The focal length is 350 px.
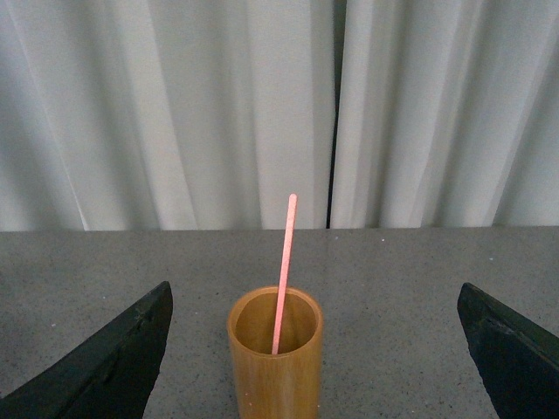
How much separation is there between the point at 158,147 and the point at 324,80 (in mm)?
293

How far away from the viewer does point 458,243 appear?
618 mm

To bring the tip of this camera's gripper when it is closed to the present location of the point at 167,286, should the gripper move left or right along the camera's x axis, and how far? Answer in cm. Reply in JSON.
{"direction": "left", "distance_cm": 4.0}

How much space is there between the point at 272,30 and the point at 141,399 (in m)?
0.505

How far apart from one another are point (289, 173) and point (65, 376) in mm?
557

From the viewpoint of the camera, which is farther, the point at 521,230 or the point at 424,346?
the point at 521,230

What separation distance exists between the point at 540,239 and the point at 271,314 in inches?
22.29

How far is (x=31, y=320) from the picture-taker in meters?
0.473

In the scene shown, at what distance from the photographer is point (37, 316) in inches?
18.87

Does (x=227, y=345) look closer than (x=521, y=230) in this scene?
Yes

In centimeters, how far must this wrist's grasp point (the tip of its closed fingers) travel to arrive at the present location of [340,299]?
41.8

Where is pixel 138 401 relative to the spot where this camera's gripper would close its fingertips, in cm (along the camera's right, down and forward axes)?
(-4.1, 2.2, -1.9)

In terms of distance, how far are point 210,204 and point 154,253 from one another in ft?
0.435

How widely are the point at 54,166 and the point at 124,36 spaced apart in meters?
0.288

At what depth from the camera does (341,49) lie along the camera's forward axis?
53.5cm

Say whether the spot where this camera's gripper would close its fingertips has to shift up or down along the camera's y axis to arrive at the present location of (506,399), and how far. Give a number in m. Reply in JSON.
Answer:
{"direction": "down", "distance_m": 0.022}

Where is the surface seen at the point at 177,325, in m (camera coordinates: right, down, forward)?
(-0.136, 0.148, 0.460)

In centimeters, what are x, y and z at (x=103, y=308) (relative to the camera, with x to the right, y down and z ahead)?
(-25.1, 13.5, 49.2)

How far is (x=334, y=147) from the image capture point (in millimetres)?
609

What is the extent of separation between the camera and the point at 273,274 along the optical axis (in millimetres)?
551

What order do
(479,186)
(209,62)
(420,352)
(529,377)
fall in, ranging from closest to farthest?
(529,377), (420,352), (209,62), (479,186)

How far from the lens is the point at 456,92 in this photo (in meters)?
0.560

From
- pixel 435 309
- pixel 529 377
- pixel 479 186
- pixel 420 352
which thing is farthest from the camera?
pixel 479 186

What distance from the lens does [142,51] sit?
1.621ft

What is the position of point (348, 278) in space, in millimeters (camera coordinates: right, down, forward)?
(106, 101, 540)

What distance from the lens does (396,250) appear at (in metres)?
0.605

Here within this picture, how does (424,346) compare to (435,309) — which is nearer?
(424,346)
